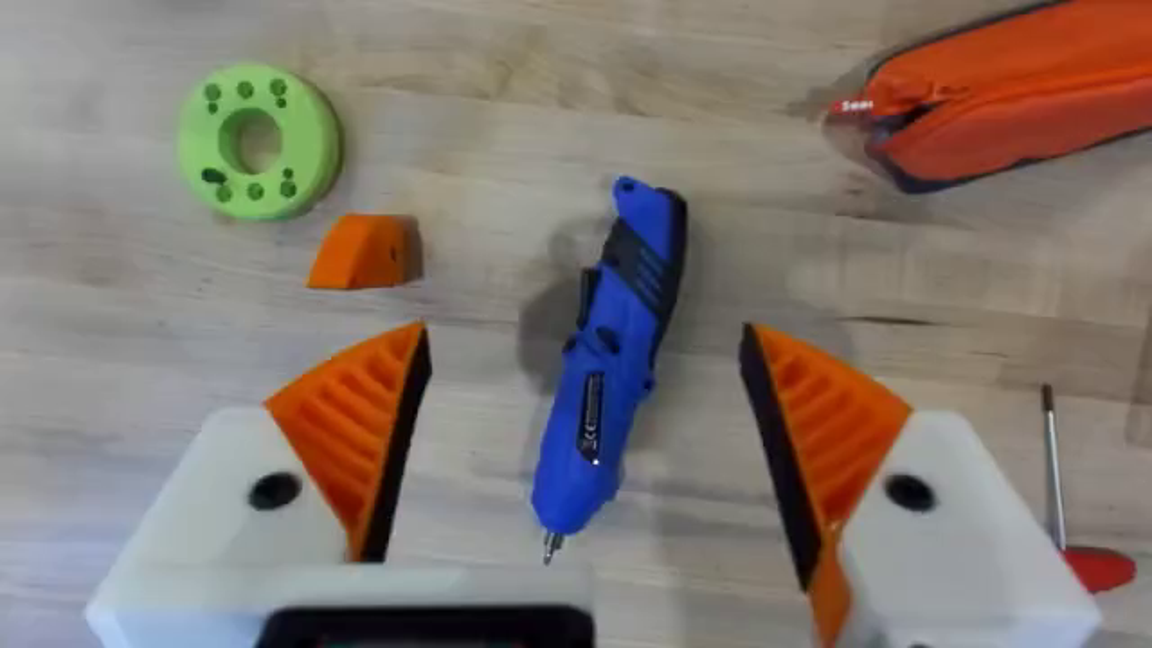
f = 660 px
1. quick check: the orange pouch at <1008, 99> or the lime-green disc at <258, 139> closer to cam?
orange pouch
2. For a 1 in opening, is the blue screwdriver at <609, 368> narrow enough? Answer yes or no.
no
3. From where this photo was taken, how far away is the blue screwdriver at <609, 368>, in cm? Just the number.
35.7
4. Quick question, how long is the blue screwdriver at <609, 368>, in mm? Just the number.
198
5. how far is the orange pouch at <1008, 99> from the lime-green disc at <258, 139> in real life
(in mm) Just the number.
395
